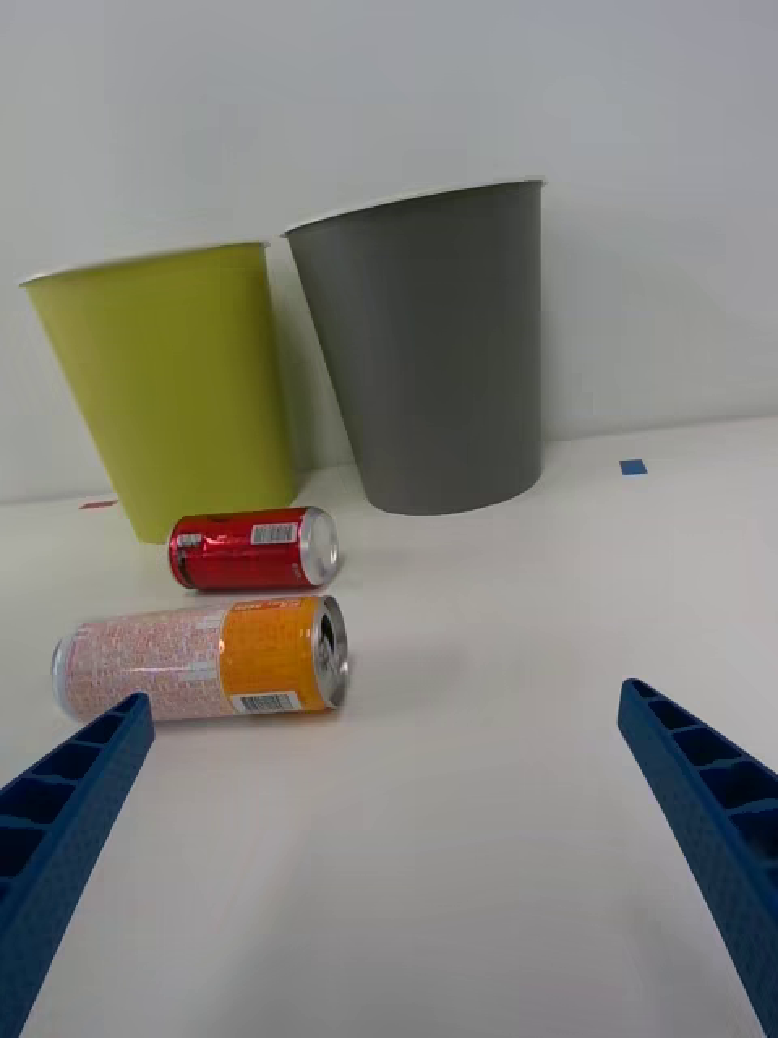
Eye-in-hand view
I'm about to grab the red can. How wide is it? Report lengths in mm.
About 50 millimetres, judging by the image.
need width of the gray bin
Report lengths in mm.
It measures about 165 millimetres.
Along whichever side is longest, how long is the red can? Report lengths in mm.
I'd guess 112 millimetres.
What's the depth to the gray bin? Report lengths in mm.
448 millimetres.
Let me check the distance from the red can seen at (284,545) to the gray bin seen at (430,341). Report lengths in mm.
Best guess: 177 millimetres.
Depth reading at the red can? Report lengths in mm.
I'd estimate 399 millimetres.
